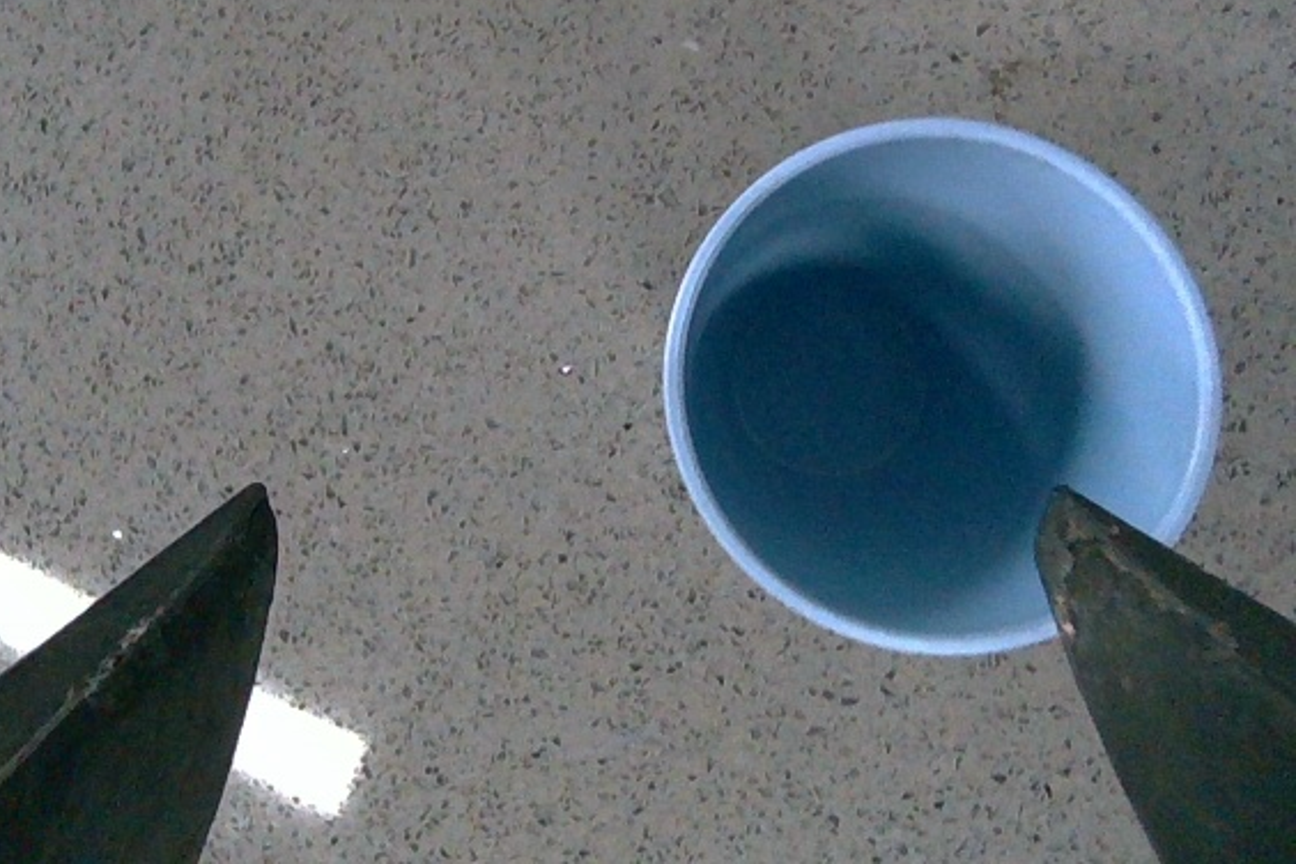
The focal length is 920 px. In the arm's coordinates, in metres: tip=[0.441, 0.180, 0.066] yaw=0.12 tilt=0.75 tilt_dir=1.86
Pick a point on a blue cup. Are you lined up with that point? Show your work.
Blue cup: pixel (936, 325)
Spot straight below the gripper: (667, 523)
Gap right in the picture ≈ 0.066 m
Gap up in the picture ≈ 0.048 m
Picture right, in the arm's axes = (cos(yaw), sin(yaw)) = (cos(0.12), sin(0.12)) = (0.993, 0.120)
Picture up, in the arm's axes = (-sin(yaw), cos(yaw)) = (-0.120, 0.993)
Move = gap right · picture right + gap up · picture up = 0.066 · (0.993, 0.120) + 0.048 · (-0.120, 0.993) = (0.060, 0.056) m
Target = tip + move = (0.441, 0.180) + (0.060, 0.056) = (0.501, 0.236) m
Distance to move = √(0.060² + 0.056²) = 0.082 m
Lined up (within 0.02 m)? 0.082 ≥ 0.02, so no
